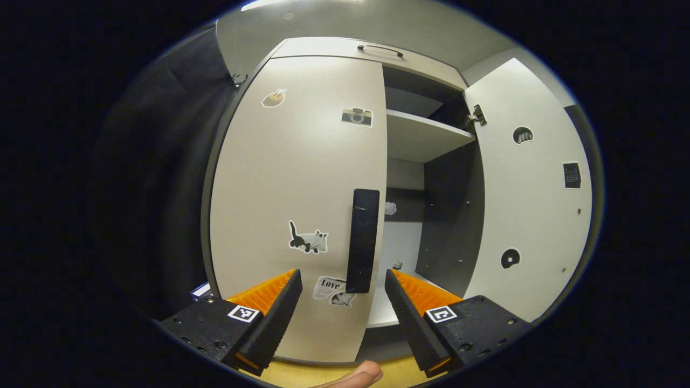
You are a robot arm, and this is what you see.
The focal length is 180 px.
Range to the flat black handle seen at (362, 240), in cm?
About 20.8 cm from the camera.
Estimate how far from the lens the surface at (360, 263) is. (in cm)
20.5 cm from the camera.
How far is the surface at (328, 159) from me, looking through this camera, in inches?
Looks like 9.0 in.
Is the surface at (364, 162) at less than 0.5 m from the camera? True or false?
True
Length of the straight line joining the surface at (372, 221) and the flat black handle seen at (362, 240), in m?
About 0.029 m.
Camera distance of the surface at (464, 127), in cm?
The camera is 35.3 cm from the surface at (464, 127).
